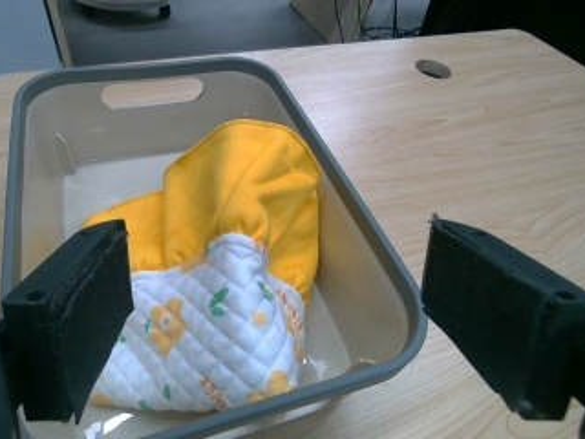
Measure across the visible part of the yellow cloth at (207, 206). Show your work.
Actual size ≈ 8.1 cm
Opposite edges: (198, 258), (223, 125)
Size in the image = √((223 − 198)² + (258 − 125)²) = 135 px
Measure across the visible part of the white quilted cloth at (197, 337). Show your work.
Actual size ≈ 7.7 cm
Opposite edges: (197, 260), (197, 410)
Size in the image = 410 − 260 = 150 px
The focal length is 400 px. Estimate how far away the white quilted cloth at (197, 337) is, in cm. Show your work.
Distance from the camera = focal length × actual size / size in the image = 400 × 7.7 / 150 = 20.5 cm
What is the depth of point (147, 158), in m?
0.364
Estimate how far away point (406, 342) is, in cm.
18.7
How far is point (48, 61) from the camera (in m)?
1.326
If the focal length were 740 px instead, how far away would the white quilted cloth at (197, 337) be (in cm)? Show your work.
Distance from the camera = focal length × actual size / size in the image = 740 × 7.7 / 150 = 38.0 cm
